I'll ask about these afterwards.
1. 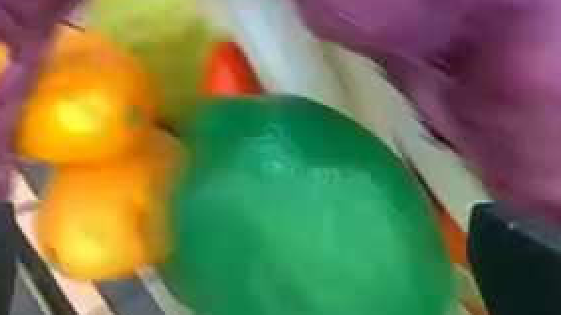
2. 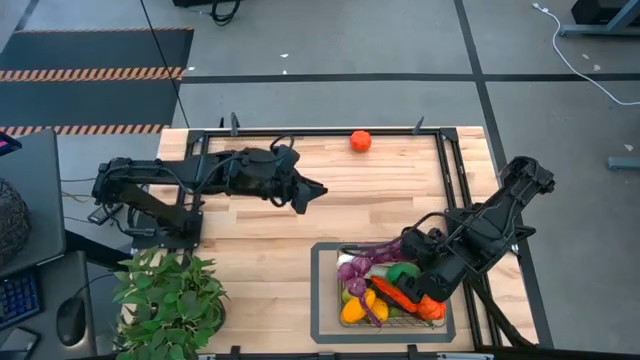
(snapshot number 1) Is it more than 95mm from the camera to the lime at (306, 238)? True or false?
true

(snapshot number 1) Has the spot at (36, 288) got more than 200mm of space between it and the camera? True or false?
true

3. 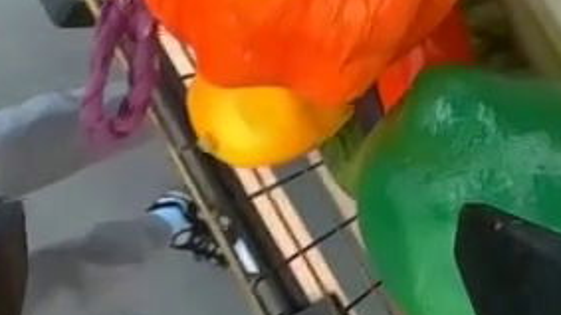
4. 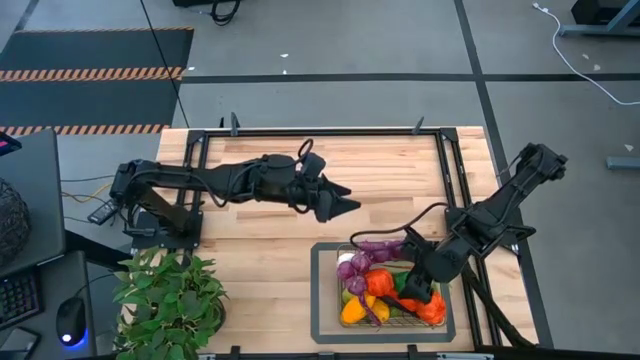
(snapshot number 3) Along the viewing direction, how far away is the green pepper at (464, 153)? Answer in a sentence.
It's about 128mm away.

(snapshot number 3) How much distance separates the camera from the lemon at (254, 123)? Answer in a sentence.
It's 219mm away.

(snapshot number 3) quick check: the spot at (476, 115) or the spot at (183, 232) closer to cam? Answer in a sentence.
It looks like the spot at (476, 115) is nearer.

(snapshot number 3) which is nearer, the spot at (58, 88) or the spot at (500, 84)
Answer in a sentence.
That would be the spot at (500, 84).

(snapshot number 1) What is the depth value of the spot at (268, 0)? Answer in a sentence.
It's roughly 197mm from the lens.

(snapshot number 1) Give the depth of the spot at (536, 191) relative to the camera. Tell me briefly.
150mm.

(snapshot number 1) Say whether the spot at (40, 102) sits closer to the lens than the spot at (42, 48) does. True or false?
false

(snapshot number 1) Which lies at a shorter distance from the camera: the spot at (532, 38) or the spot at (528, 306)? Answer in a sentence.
It's the spot at (528, 306).

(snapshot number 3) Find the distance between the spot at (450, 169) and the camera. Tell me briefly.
129mm, roughly.

